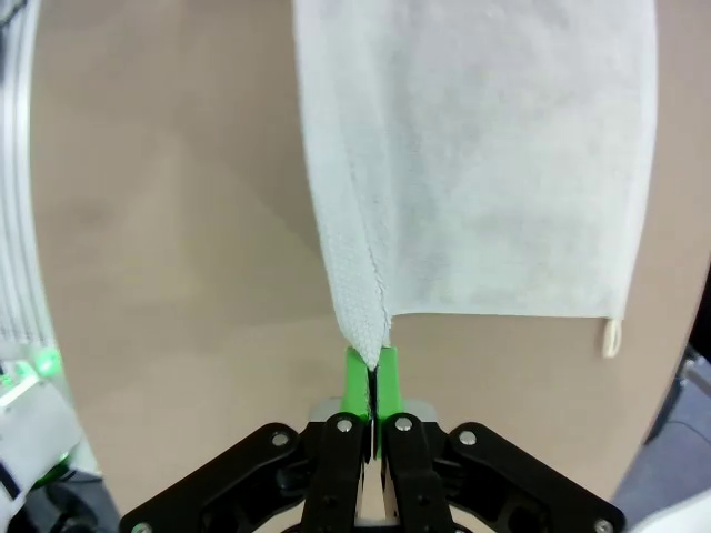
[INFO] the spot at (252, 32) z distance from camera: 21.6 cm
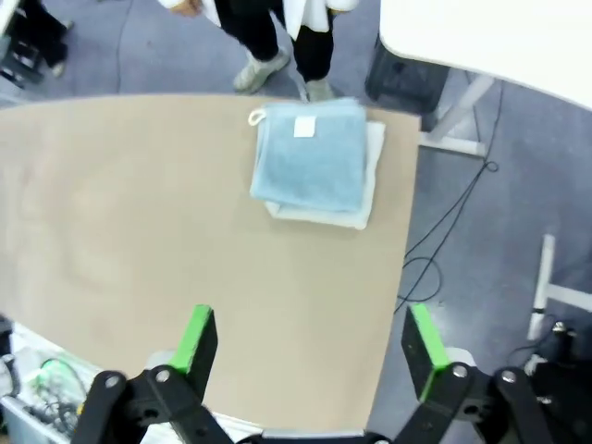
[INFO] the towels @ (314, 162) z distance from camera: 50.7 cm
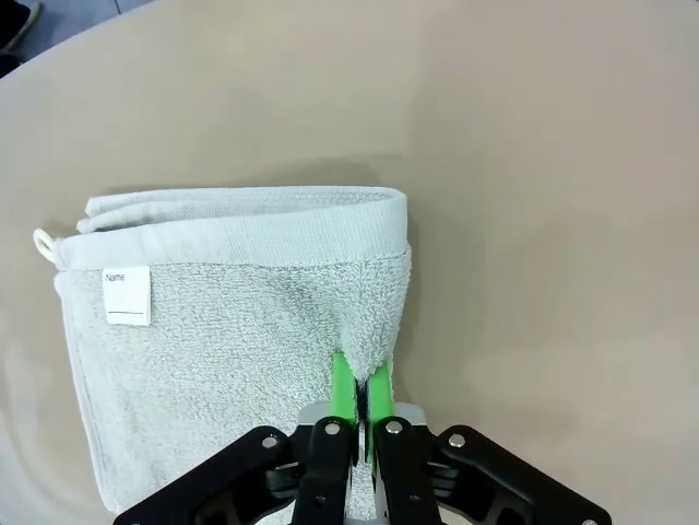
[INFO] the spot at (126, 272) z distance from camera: 15.8 cm
